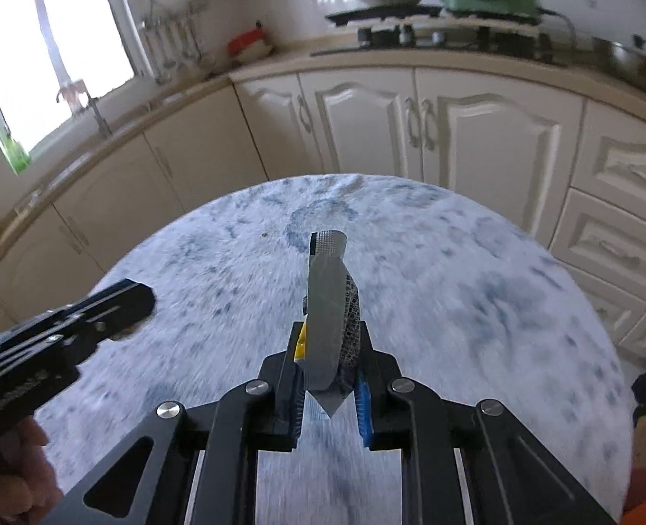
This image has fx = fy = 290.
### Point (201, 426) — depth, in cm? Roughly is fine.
7 cm

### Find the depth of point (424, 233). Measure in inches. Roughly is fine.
10 in

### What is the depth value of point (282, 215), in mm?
307 mm

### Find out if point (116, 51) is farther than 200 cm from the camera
No

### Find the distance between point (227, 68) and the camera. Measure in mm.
1405 mm

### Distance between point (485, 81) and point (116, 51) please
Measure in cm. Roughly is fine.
178 cm

